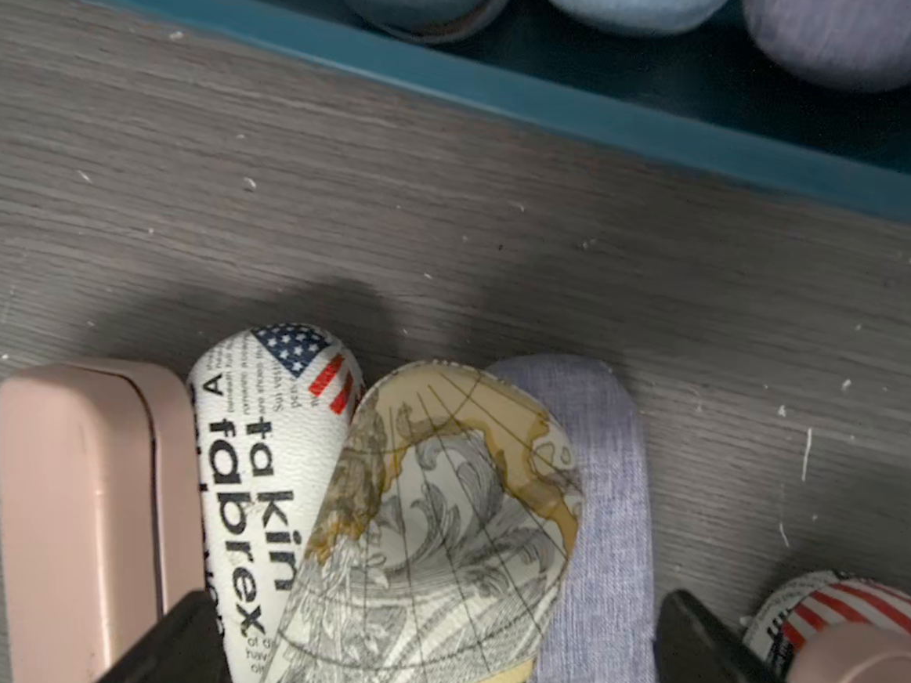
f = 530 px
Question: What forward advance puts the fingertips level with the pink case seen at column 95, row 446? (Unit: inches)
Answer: Something like 1.9 in.

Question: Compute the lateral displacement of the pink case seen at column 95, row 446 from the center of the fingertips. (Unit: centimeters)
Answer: Looks like 9.5 cm left.

